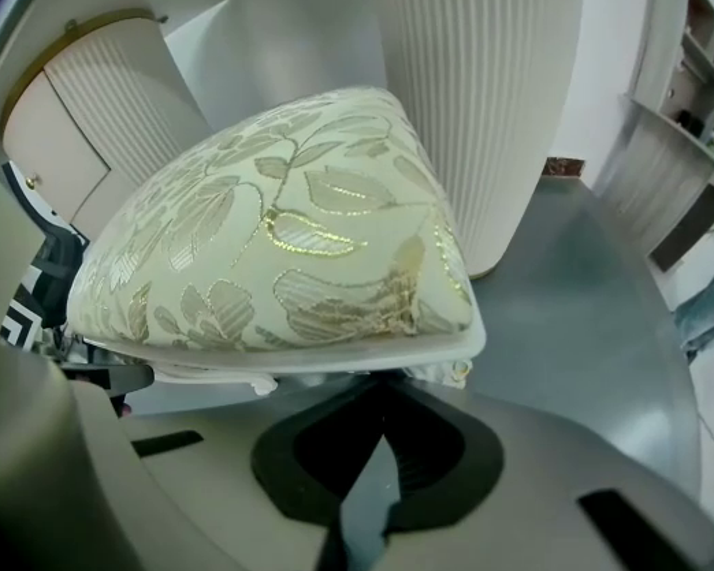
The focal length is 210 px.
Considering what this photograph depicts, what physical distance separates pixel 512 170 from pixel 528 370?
38.6cm

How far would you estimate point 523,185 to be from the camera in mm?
234

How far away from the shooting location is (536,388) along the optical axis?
301 mm

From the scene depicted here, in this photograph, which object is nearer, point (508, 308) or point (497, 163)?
point (497, 163)

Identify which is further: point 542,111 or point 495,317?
point 495,317

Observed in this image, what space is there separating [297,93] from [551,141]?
63.7 cm

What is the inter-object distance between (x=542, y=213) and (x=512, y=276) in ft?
1.00

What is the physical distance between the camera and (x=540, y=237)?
17.82 inches

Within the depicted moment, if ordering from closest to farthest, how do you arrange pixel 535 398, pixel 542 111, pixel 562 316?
pixel 542 111 < pixel 535 398 < pixel 562 316

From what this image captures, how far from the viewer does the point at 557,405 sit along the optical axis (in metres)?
0.27

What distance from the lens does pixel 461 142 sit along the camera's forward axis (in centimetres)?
20.1

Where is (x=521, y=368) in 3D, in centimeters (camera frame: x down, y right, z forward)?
(17.6, 33.3, 33.0)

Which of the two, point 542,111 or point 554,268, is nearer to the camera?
point 542,111

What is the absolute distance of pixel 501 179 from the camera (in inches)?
8.88

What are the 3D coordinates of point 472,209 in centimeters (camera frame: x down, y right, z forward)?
(-12.0, 18.0, 28.0)

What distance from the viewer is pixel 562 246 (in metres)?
0.42

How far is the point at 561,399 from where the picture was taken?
27.1cm

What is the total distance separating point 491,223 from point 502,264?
0.21 metres

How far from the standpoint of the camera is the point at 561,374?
0.29 meters

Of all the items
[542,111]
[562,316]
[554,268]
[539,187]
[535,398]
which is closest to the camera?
[542,111]

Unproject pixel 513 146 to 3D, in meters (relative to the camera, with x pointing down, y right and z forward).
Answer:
(-0.174, 0.191, 0.181)

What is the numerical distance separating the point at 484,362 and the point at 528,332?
0.13 m

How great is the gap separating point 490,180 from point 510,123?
0.09 metres
